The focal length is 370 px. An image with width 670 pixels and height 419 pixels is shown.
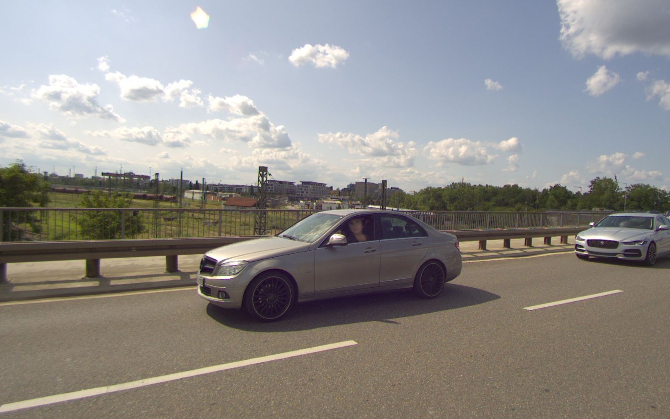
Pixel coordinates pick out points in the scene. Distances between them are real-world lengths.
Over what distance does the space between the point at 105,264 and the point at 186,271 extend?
173 centimetres

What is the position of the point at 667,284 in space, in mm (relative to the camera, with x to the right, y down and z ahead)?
(6586, 1430, 7416)

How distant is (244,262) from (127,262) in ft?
13.9

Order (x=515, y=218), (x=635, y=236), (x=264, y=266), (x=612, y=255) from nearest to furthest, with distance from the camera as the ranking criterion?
(x=264, y=266), (x=635, y=236), (x=612, y=255), (x=515, y=218)

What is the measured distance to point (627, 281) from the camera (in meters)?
7.61

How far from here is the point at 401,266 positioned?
588 centimetres

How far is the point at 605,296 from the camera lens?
6283 mm

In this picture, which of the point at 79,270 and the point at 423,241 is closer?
the point at 423,241

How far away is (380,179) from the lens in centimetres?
3643

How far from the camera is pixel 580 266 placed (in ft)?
30.7

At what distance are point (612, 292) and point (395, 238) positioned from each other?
414 cm

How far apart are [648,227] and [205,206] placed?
12789 mm

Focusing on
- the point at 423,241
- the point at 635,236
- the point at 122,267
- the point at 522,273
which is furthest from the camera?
the point at 635,236

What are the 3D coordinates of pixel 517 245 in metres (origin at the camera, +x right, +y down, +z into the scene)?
(6.30, 1.18, 12.91)

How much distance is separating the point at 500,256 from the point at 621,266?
2.88 metres

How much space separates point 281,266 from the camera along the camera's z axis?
490 cm

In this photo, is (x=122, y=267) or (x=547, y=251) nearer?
(x=122, y=267)

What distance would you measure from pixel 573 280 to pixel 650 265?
12.5 ft

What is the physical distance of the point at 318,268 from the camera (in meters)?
5.08

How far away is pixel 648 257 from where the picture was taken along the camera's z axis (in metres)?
10.6

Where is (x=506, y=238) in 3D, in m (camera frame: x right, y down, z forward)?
(5.87, 0.96, 12.83)

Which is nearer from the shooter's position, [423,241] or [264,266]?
[264,266]

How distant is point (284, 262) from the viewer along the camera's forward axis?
16.1ft
